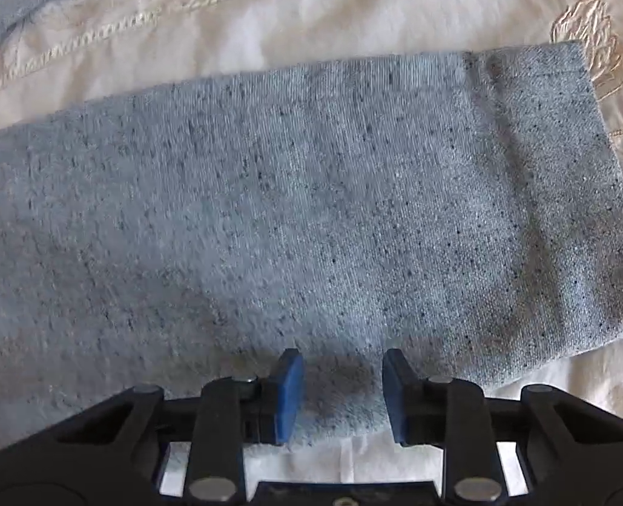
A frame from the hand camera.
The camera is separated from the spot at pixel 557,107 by 6.5 inches.
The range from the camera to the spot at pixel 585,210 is 6.3 inches.
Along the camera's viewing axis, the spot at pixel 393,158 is 6.7 inches out.
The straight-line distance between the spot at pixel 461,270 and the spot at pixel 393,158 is 2.0 inches.
